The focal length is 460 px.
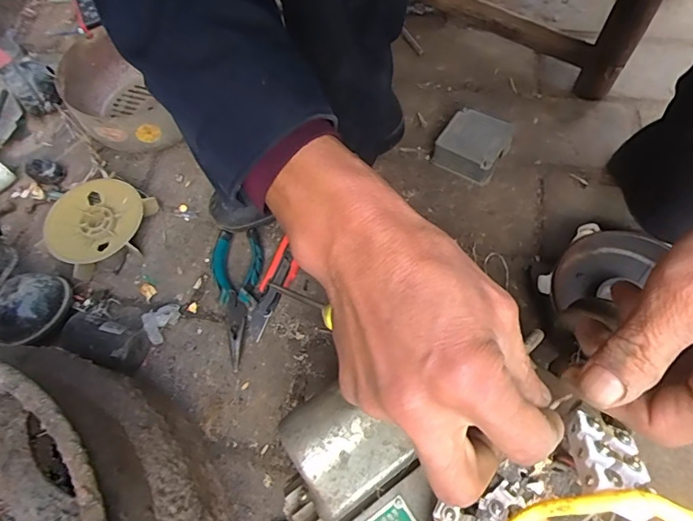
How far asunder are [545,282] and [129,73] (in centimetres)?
63.0

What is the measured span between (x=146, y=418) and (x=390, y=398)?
283mm

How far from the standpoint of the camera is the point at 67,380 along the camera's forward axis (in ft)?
1.298

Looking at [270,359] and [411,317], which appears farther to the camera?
[270,359]

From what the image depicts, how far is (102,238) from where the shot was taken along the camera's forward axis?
1.761ft

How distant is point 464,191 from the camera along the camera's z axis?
1.815 feet

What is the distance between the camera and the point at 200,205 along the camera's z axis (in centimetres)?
57.2

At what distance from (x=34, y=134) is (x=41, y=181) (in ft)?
0.309

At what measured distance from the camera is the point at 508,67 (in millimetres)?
646

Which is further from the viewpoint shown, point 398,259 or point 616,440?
point 616,440

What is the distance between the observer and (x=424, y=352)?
18.3 cm

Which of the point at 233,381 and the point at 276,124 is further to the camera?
the point at 233,381

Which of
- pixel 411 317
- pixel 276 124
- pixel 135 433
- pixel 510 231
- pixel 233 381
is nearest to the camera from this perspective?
pixel 411 317

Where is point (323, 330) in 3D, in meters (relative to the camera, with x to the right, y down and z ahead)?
(-0.025, 0.075, 0.486)

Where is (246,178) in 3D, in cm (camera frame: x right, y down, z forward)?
(-5.0, -4.0, 22.6)

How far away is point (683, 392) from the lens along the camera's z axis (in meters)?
0.194

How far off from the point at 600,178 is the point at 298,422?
48.3 centimetres

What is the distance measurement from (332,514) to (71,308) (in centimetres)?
38.6

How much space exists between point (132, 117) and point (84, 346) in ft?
0.911

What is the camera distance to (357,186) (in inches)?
8.23

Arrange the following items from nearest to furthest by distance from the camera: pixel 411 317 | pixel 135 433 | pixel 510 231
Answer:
pixel 411 317 → pixel 135 433 → pixel 510 231

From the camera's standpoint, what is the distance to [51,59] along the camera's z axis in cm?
69.0

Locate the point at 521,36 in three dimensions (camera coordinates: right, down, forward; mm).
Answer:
(239, -306, 623)
